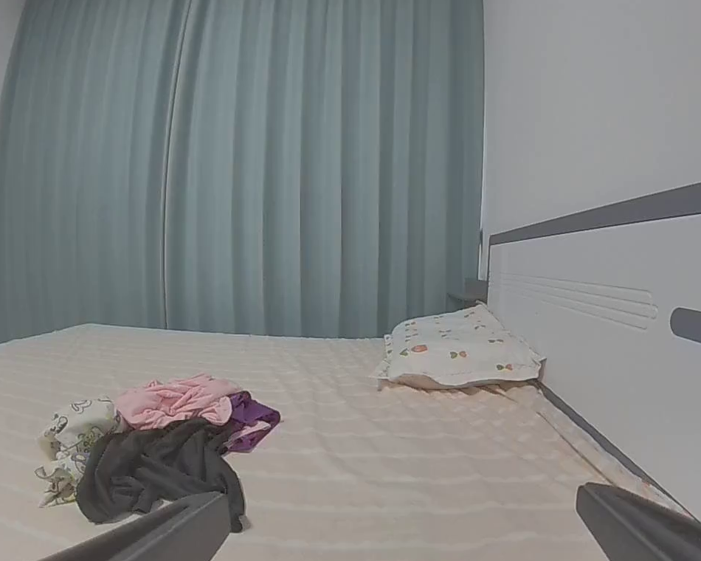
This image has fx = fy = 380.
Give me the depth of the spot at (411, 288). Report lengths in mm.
The camera is 1958 mm from the spot at (411, 288).
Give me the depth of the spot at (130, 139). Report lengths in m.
Roughly 2.044 m.
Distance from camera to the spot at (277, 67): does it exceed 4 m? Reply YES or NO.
NO
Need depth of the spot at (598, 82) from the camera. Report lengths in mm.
It's 662 mm away.
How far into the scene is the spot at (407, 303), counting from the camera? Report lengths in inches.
77.4 in, roughly.
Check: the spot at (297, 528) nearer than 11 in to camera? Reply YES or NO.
NO
